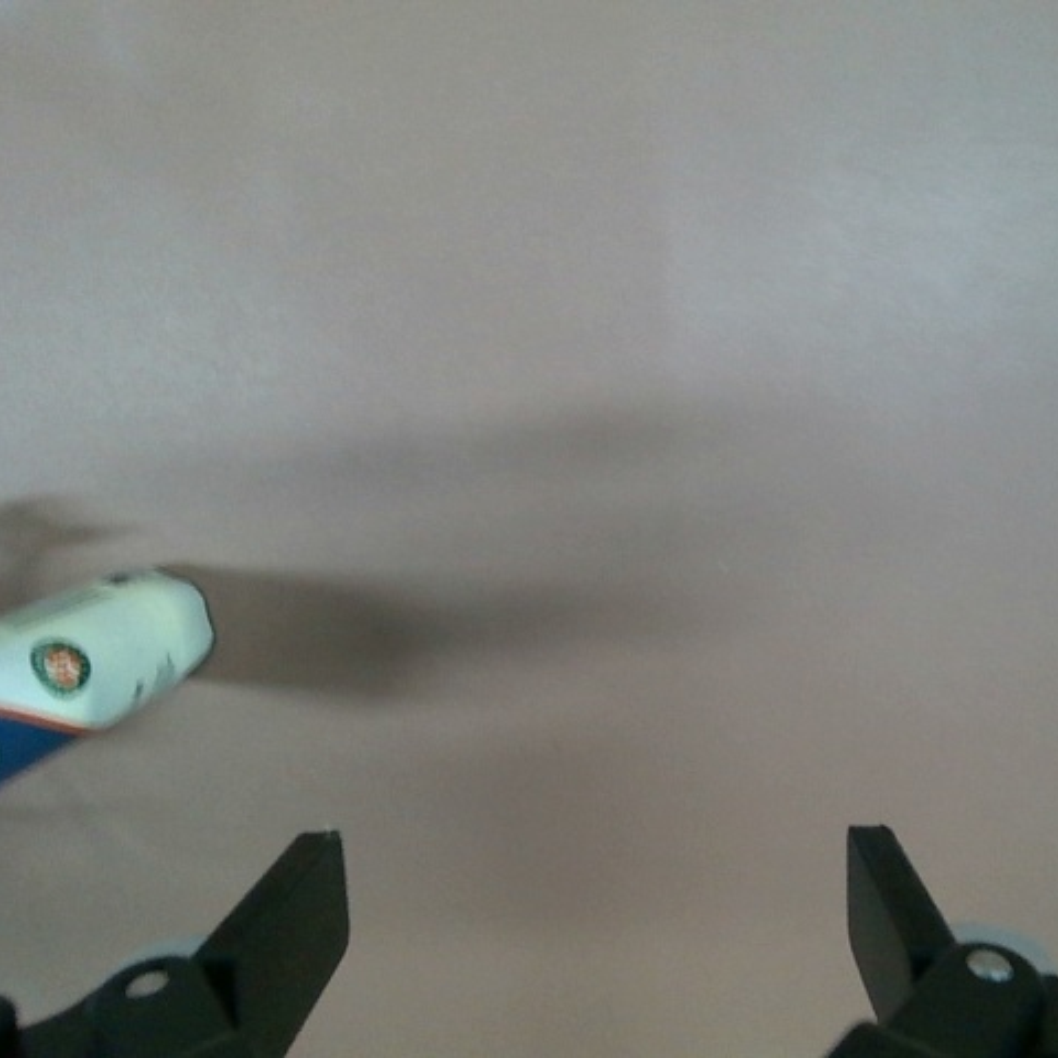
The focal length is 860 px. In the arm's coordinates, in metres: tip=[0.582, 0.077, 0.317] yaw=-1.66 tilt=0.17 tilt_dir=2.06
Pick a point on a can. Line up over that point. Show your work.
Can: pixel (65, 664)
Going straight down, the gripper lands at: (708, 522)
Gap right in the image: about -0.300 m
Gap up in the image: about -0.048 m
Image right, in the arm's axes = (cos(yaw), sin(yaw)) = (cos(-1.66), sin(-1.66)) = (-0.089, -0.996)
Image up, in the arm's axes = (-sin(yaw), cos(yaw)) = (0.996, -0.089)
Move = gap right * image right + gap up * image up = -0.300 * (-0.089, -0.996) + (-0.048) * (0.996, -0.089) = (-0.021, 0.303) m
Goal = tip + move = (0.582, 0.077) + (-0.021, 0.303) = (0.561, 0.380) m
Length of the move = sqrt((-0.021)^2 + 0.303^2) = 0.304 m
Lined up already (within 0.02 m)? 0.304 >= 0.02, so no
